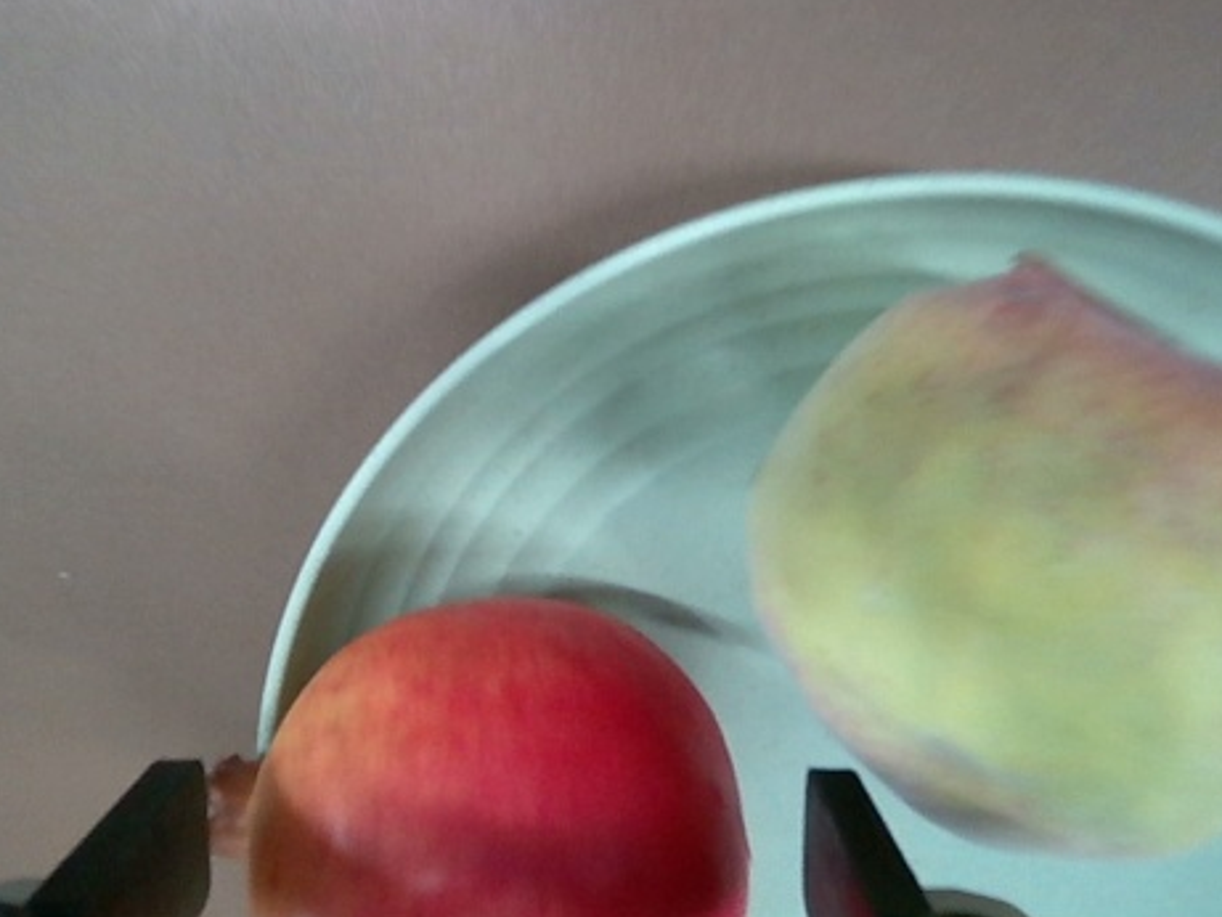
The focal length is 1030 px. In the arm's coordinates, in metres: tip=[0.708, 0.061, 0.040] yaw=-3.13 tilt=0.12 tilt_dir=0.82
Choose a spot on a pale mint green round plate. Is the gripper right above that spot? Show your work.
Pale mint green round plate: pixel (603, 443)
Spot straight below the gripper: (514, 790)
Error right in the picture: about 0.014 m
Error up in the picture: about 0.051 m
Picture right, in the arm's axes = (cos(yaw), sin(yaw)) = (cos(-3.13), sin(-3.13)) = (-1.000, -0.012)
Picture up, in the arm's axes = (-sin(yaw), cos(yaw)) = (0.012, -1.000)
Move = error right * picture right + error up * picture up = 0.014 * (-1.000, -0.012) + 0.051 * (0.012, -1.000) = (-0.013, -0.051) m
Goal = tip + move = (0.708, 0.061) + (-0.013, -0.051) = (0.695, 0.010) m
Length of the move = sqrt((-0.013)^2 + (-0.051)^2) = 0.053 m
Lined up (within 0.02 m)? 0.053 >= 0.02, so no
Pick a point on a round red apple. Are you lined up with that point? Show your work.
Round red apple: pixel (494, 825)
Spot straight below the gripper: (514, 790)
Error right in the picture: about 0.002 m
Error up in the picture: about 0.012 m (measured in the arm's xy plane; from this camera angle, the point appears below the landing spot)
Picture right, in the arm's axes = (cos(yaw), sin(yaw)) = (cos(-3.13), sin(-3.13)) = (-1.000, -0.012)
Picture up, in the arm's axes = (-sin(yaw), cos(yaw)) = (0.012, -1.000)
Move = error right * picture right + error up * picture up = 0.002 * (-1.000, -0.012) + 0.012 * (0.012, -1.000) = (-0.002, -0.012) m
Goal = tip + move = (0.708, 0.061) + (-0.002, -0.012) = (0.706, 0.049) m
Length of the move = sqrt((-0.002)^2 + (-0.012)^2) = 0.012 m
Lined up (within 0.02 m)? 0.012 < 0.02, so yes
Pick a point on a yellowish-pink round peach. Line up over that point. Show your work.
Yellowish-pink round peach: pixel (1064, 573)
Spot straight below the gripper: (514, 790)
Error right in the picture: about 0.067 m
Error up in the picture: about 0.052 m
Picture right, in the arm's axes = (cos(yaw), sin(yaw)) = (cos(-3.13), sin(-3.13)) = (-1.000, -0.012)
Picture up, in the arm's axes = (-sin(yaw), cos(yaw)) = (0.012, -1.000)
Move = error right * picture right + error up * picture up = 0.067 * (-1.000, -0.012) + 0.052 * (0.012, -1.000) = (-0.066, -0.053) m
Goal = tip + move = (0.708, 0.061) + (-0.066, -0.053) = (0.642, 0.008) m
Length of the move = sqrt((-0.066)^2 + (-0.053)^2) = 0.085 m
Lined up before the move (within 0.02 m)? 0.085 >= 0.02, so no
